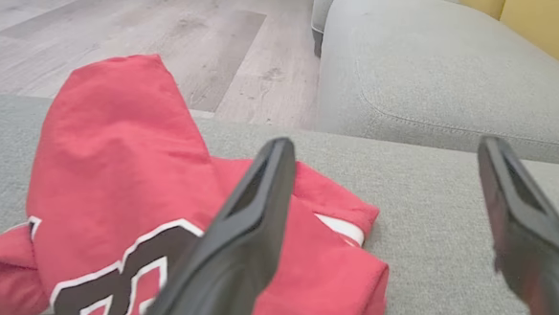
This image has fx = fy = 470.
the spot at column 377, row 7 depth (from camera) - 113.7 cm
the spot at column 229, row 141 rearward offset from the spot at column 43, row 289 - 18.6 cm
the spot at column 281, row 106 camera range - 137.6 cm
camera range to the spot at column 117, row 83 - 25.8 cm
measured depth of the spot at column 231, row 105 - 132.6 cm
